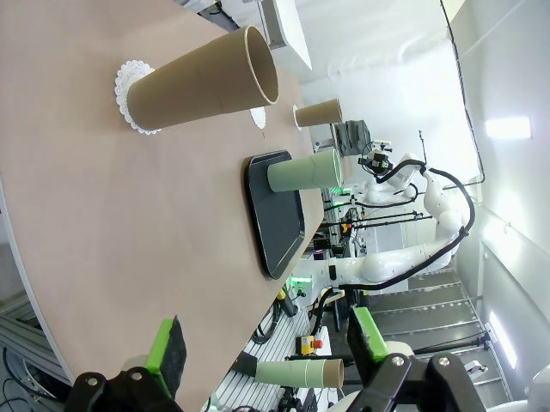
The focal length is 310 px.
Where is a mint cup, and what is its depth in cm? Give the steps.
Position in the image: (318, 171)
Endpoints: (302, 157), (306, 188)
Size in the image = √((306 - 302)² + (188 - 157)²) = 31 px
Actual size ≈ 6.8 cm
Distance from the camera = focal length · actual size / size in the image = 310 · 6.8 / 31 = 68.0 cm
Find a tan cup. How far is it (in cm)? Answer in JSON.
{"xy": [228, 76], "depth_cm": 26.4}
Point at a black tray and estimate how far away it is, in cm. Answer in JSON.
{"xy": [276, 212], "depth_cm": 73.0}
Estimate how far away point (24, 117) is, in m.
0.192
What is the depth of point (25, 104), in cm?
19.2
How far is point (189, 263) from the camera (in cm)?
39.8
